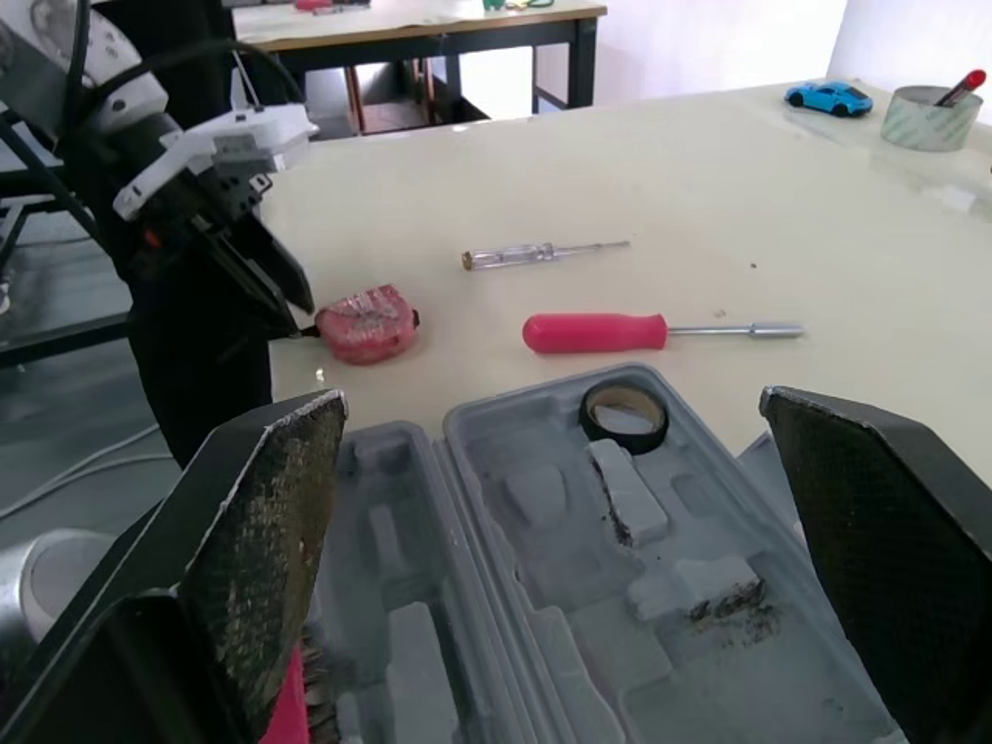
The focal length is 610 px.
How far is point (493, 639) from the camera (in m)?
0.210
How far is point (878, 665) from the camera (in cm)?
7.1
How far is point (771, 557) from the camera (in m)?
0.241
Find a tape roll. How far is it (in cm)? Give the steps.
Location: (614, 403)
Endpoints: (582, 401), (666, 431)
Size in the image = √((666 − 582)² + (431 − 401)²) = 89 px
True size ≈ 4.4 cm
Distance from the camera = focal length × true size / size in the image = 610 × 4.4 / 89 = 30.2 cm
